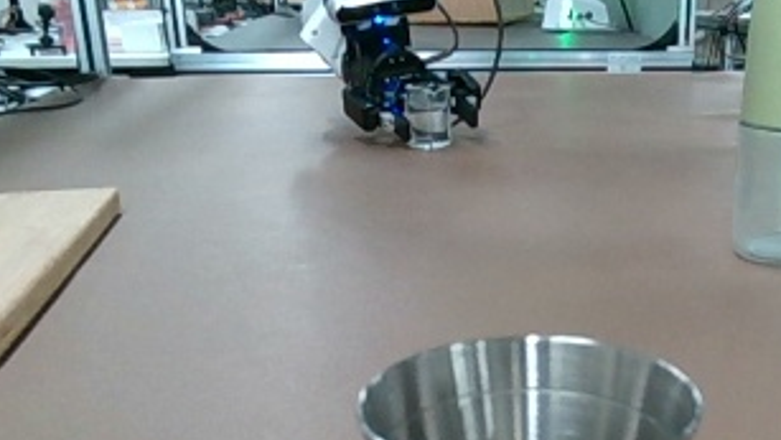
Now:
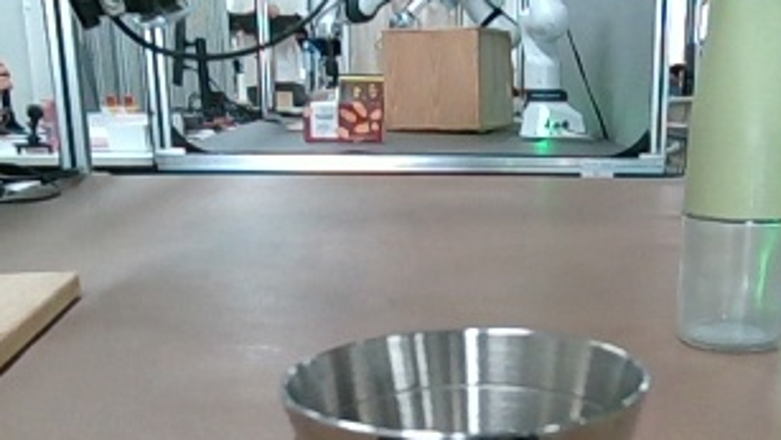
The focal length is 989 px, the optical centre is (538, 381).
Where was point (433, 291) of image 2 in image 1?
[471, 204]
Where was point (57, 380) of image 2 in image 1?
[111, 304]
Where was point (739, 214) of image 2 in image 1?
out of view
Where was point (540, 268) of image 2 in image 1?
[581, 175]
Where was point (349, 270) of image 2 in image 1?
[387, 181]
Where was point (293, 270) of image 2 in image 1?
[331, 181]
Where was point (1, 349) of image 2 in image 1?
[52, 274]
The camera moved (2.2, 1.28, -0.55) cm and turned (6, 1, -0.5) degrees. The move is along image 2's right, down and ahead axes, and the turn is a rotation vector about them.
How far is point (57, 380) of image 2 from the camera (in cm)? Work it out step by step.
Same point in image 1: (111, 304)
Lens distortion: small
With the camera's turn undone = (111, 304) rotated by (-6, -1, 0.5) degrees = (92, 404)
Disparity in x = 92 - 57 = 35 px
Pixels from centre = 92 - 538 = -446 px
Depth = (focal length * move right - pixels from centre * move ahead) / disparity = (989 * 2.2 - (-446) * (-0.55)) / 35 = (2175.8 - 245.3) / 35 = 1930.5 / 35 = 55.2 cm
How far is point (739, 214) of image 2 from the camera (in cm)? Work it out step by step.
Same point in image 1: out of view, so can't triangulate
Depth by eye: about 60.1 cm
